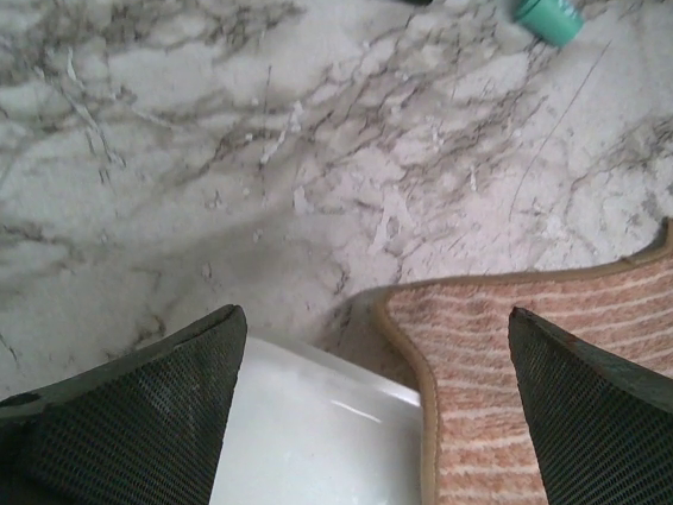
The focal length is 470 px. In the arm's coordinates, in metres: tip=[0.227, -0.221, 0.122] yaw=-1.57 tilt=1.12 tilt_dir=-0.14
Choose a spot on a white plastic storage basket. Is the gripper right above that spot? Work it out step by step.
White plastic storage basket: at (321, 389)
Going straight down, the gripper lands at: (312, 336)
Error right in the picture ≈ 0.005 m
Error up in the picture ≈ -0.029 m
Picture right, in the arm's axes = (cos(yaw), sin(yaw)) = (cos(-1.57), sin(-1.57)) = (0.001, -1.000)
Picture up, in the arm's axes = (-sin(yaw), cos(yaw)) = (1.000, 0.001)
Move = error right · picture right + error up · picture up = 0.005 · (0.001, -1.000) + (-0.029) · (1.000, 0.001) = (-0.029, -0.005) m
Target = tip + move = (0.227, -0.221) + (-0.029, -0.005) = (0.198, -0.226) m
Distance to move = √((-0.029)² + (-0.005)²) = 0.029 m
Lined up (within 0.02 m)? 0.029 ≥ 0.02, so no
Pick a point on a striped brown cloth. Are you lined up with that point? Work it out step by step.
Striped brown cloth: at (572, 317)
Going straight down, the gripper lands at: (312, 336)
Error right in the picture ≈ 0.165 m
Error up in the picture ≈ 0.013 m
Picture right, in the arm's axes = (cos(yaw), sin(yaw)) = (cos(-1.57), sin(-1.57)) = (0.001, -1.000)
Picture up, in the arm's axes = (-sin(yaw), cos(yaw)) = (1.000, 0.001)
Move = error right · picture right + error up · picture up = 0.165 · (0.001, -1.000) + 0.013 · (1.000, 0.001) = (0.013, -0.165) m
Target = tip + move = (0.227, -0.221) + (0.013, -0.165) = (0.240, -0.386) m
Distance to move = √(0.013² + (-0.165)²) = 0.166 m
Lined up (within 0.02 m)? 0.166 ≥ 0.02, so no
